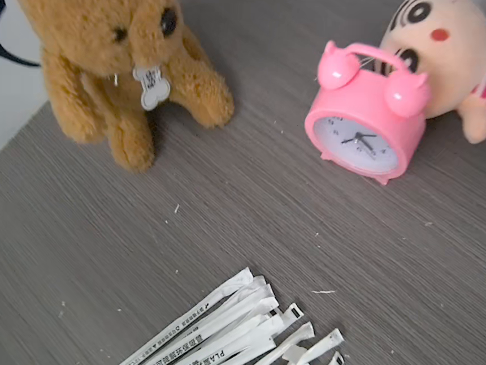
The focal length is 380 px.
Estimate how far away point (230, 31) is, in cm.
47.9
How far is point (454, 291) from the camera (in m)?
0.363
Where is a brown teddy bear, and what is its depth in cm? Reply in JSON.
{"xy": [123, 55], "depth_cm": 30.9}
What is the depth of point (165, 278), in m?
0.410
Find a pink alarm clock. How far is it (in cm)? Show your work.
Pixel: (364, 121)
Endpoints: (319, 92), (422, 133)
Size in the image = sqrt((422 - 319)^2 + (133 - 92)^2) = 111 px
True size ≈ 9.3 cm
Depth = focal length * true size / size in the image = 380 * 9.3 / 111 = 31.8 cm
